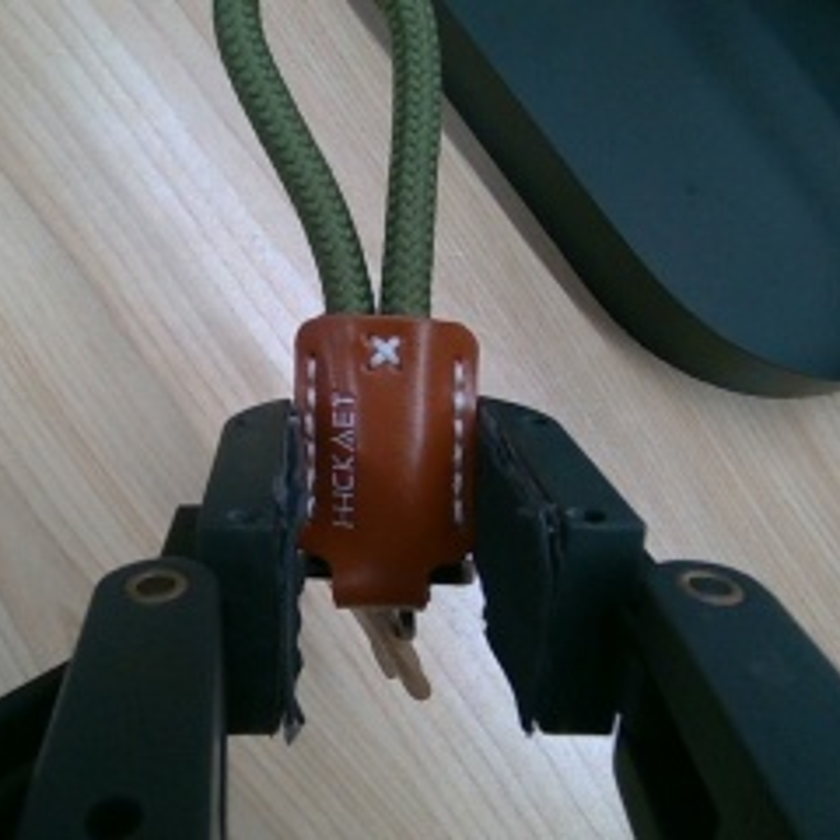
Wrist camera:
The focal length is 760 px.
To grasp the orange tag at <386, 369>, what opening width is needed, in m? ~0.021 m
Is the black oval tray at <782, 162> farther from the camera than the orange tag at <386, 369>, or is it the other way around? the black oval tray
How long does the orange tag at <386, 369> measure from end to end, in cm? ~3.5 cm
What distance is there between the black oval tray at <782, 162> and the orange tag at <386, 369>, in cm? ~23.1 cm
